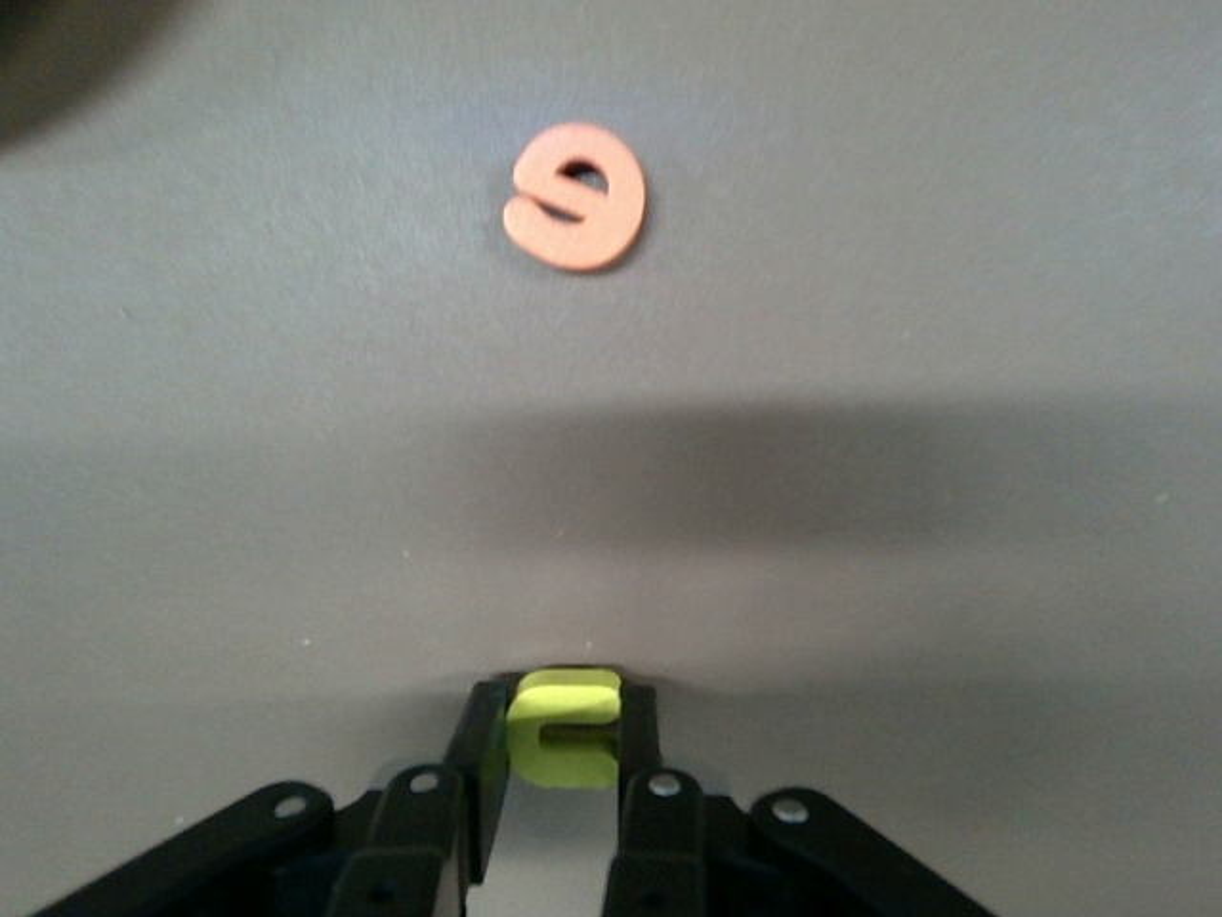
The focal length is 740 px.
For a 1.2 cm opening, is the orange letter seen at 583,243 narrow enough?
No.
